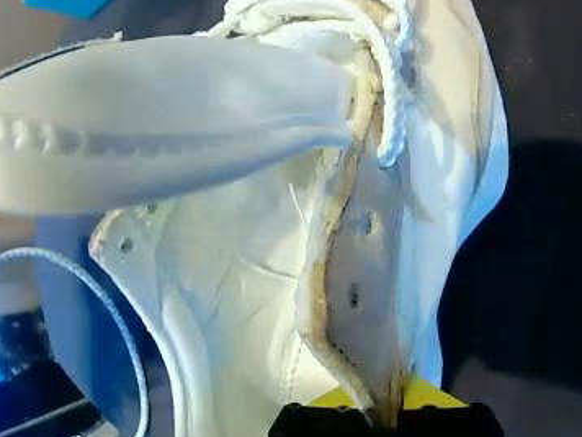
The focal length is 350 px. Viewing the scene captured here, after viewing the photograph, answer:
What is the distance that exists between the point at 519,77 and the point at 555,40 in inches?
1.22

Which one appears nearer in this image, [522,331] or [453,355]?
[522,331]

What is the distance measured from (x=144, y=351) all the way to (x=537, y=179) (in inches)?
14.54

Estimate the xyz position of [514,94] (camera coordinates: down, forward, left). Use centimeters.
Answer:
(-6.3, 13.1, -10.1)

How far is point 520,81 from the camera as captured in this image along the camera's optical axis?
0.421 ft

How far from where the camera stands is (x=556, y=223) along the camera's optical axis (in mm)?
122

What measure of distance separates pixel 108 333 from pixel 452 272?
0.405 metres

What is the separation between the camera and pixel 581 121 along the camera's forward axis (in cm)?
11.2

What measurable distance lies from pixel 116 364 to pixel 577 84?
1.690ft

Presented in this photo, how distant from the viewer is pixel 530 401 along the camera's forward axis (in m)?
0.127

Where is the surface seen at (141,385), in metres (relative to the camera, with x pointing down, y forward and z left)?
(0.176, 0.331, 0.181)

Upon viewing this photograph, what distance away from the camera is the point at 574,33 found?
0.109 metres

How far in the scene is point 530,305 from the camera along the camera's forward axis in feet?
0.425

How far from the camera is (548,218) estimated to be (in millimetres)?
124

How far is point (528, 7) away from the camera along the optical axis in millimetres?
121
